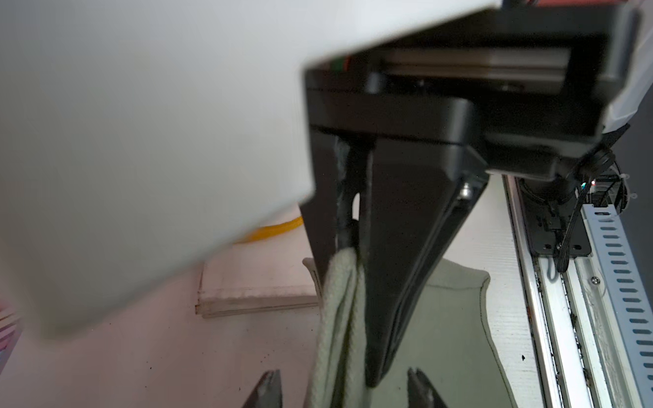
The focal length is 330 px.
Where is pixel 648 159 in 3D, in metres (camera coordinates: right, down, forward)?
(0.463, -0.061, 0.451)

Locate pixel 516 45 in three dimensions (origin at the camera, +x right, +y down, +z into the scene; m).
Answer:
(0.041, -0.032, 0.069)

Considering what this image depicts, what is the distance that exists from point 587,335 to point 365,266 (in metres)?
0.413

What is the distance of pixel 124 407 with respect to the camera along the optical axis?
16.92 inches

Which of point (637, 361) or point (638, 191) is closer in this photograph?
point (637, 361)

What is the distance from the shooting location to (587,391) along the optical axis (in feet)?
1.131

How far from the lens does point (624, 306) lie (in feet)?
1.218

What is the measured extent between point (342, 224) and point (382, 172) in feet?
0.079

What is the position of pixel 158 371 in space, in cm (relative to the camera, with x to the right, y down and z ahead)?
(-21.9, 20.6, 44.4)

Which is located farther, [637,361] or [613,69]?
[637,361]

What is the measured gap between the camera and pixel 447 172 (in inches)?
3.01

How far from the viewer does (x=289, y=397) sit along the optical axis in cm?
39.4

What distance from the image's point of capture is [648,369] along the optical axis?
0.338 meters

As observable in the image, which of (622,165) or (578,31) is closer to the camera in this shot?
(578,31)

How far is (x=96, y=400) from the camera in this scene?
44.2 centimetres

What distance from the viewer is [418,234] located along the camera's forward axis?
0.086 m

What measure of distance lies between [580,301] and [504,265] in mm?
89

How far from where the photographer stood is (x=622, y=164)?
45.4cm

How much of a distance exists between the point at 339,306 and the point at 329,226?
23 mm

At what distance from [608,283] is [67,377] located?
71.3 centimetres

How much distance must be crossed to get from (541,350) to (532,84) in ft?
1.332

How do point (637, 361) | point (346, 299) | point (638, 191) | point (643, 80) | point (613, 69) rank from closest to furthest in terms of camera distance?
1. point (613, 69)
2. point (346, 299)
3. point (643, 80)
4. point (637, 361)
5. point (638, 191)

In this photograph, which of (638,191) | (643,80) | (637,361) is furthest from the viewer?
(638,191)
